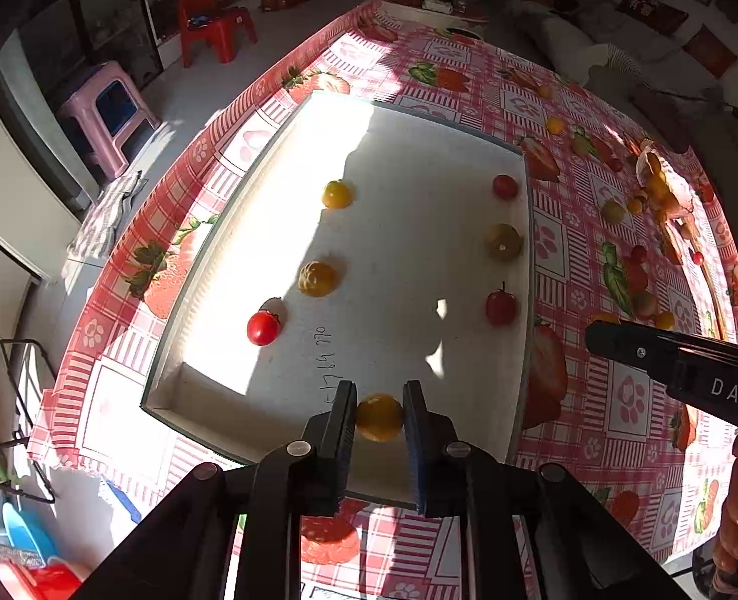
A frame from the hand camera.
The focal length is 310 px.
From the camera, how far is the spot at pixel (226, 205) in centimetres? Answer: 18.3 centimeters.
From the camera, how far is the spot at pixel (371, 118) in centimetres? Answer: 25.7 centimeters.
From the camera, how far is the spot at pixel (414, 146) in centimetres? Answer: 26.4 centimeters.
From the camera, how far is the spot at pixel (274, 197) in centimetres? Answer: 22.6 centimeters.
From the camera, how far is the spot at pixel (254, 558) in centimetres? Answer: 4.0 centimeters.
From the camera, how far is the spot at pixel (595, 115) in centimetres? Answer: 38.1 centimeters.
